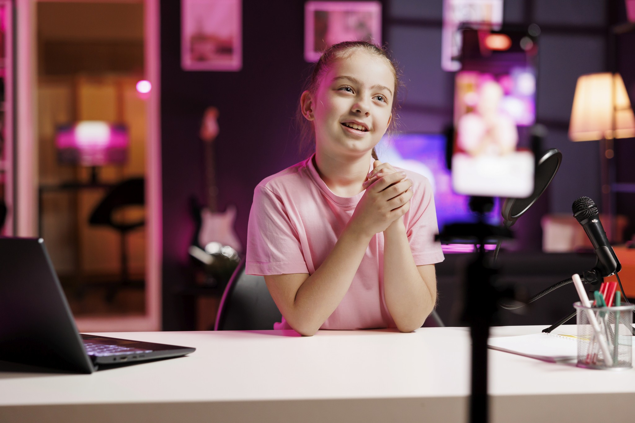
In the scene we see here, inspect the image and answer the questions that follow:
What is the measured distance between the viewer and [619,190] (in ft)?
14.1

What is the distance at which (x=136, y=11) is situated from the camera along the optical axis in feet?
19.6

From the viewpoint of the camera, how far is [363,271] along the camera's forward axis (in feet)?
3.77

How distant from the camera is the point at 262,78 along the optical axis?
413 centimetres

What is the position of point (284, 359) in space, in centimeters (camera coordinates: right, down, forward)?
(-5, 21, 77)

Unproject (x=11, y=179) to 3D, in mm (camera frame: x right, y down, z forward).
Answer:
(-2184, -226, 3908)

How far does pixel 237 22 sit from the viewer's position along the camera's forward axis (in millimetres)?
4098

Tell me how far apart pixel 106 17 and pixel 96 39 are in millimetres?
310

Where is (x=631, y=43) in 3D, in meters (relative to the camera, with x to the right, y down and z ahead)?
(2.39, -1.28, 4.16)

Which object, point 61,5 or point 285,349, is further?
point 61,5

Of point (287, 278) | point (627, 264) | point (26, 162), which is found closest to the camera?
point (287, 278)

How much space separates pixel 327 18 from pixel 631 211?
9.07 feet

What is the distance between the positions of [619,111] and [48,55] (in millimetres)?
5644

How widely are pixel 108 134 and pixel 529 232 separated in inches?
165

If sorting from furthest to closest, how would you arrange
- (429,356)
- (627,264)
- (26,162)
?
(26,162) > (627,264) > (429,356)

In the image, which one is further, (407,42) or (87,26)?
(87,26)

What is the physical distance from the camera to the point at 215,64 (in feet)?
13.4

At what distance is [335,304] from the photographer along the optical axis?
3.24ft

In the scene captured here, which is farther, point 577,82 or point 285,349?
point 577,82

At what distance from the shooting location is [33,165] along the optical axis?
13.0 ft

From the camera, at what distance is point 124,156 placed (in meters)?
5.81

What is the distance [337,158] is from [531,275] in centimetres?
149

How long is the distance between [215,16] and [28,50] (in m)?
1.34
